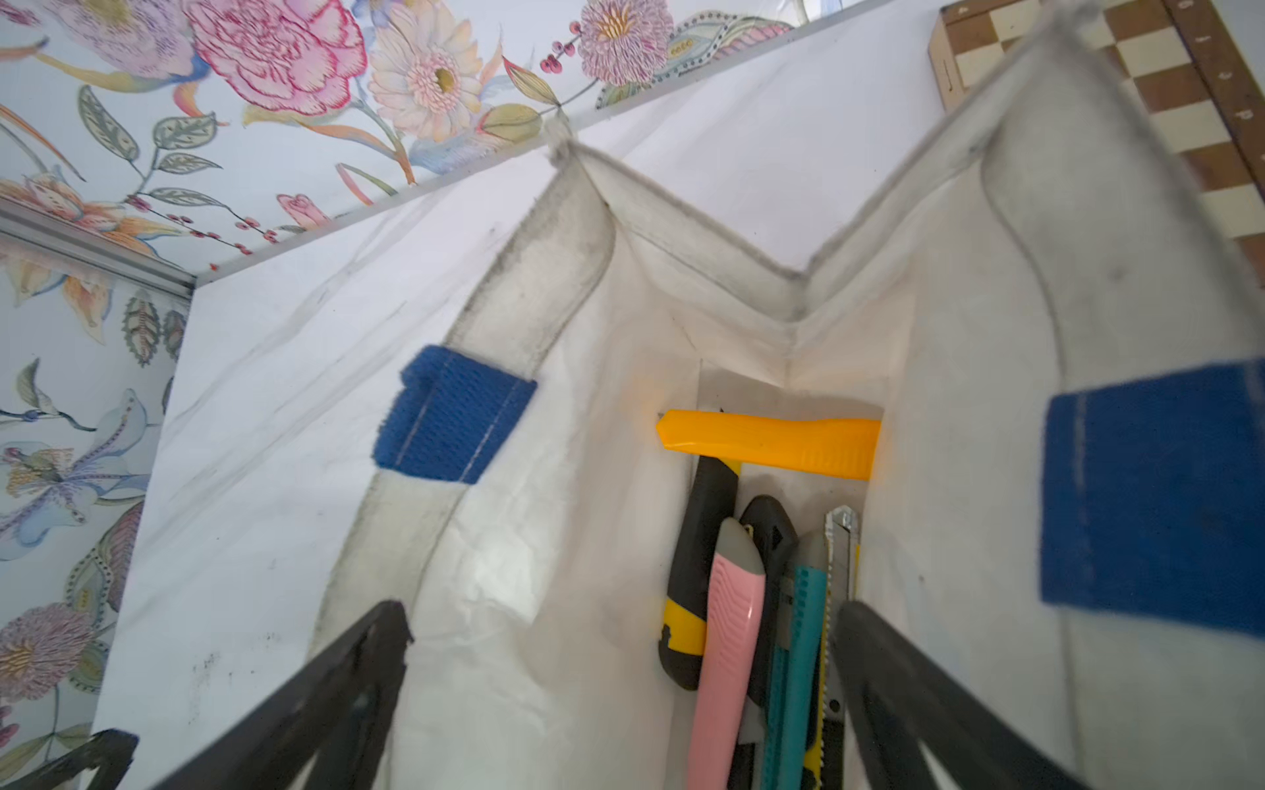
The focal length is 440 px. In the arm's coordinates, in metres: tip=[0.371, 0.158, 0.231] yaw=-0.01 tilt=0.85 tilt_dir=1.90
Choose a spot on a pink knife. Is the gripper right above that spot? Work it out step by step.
Pink knife: at (735, 590)
Going straight down, the gripper lands at: (730, 573)
Error right in the image ~ 0.002 m
Error up in the image ~ -0.009 m
Image right, in the arm's axes = (cos(yaw), sin(yaw)) = (cos(-0.01), sin(-0.01)) = (1.000, -0.010)
Image up, in the arm's axes = (-sin(yaw), cos(yaw)) = (0.010, 1.000)
Move = error right * image right + error up * image up = 0.002 * (1.000, -0.010) + (-0.009) * (0.010, 1.000) = (0.002, -0.009) m
Target = tip + move = (0.371, 0.158) + (0.002, -0.009) = (0.373, 0.149) m
Length of the move = sqrt(0.002**2 + (-0.009)**2) = 0.009 m
Lined up (within 0.02 m)? 0.009 < 0.02, so yes
